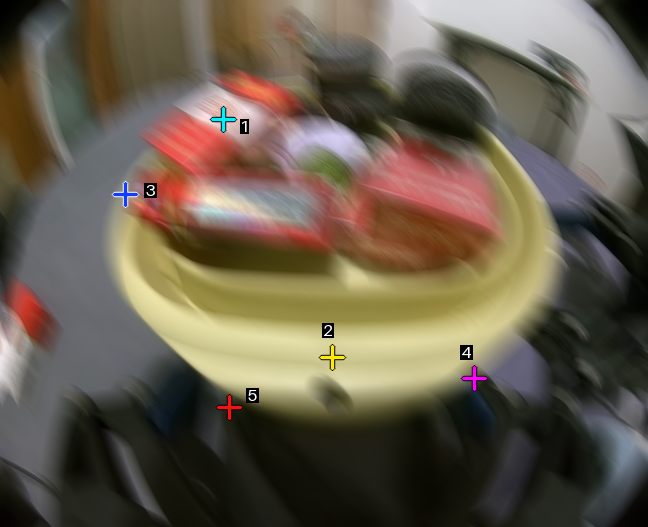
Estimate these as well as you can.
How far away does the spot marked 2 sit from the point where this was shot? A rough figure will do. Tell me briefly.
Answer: The depth at the spot marked 2 is 2 inches.
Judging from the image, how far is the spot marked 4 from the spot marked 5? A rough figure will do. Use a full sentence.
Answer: The spot marked 4 and the spot marked 5 sit about 4 inches from each other.
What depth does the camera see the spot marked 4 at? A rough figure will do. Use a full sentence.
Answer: From the viewpoint of this photo, the spot marked 4 is 3 inches away.
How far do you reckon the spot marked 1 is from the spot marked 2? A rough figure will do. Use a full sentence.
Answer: The spot marked 1 and the spot marked 2 are 4 inches apart.
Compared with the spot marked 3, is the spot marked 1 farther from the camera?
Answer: no
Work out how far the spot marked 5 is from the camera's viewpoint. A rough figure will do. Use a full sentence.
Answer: Measured from the camera, the spot marked 5 is 3 inches away.
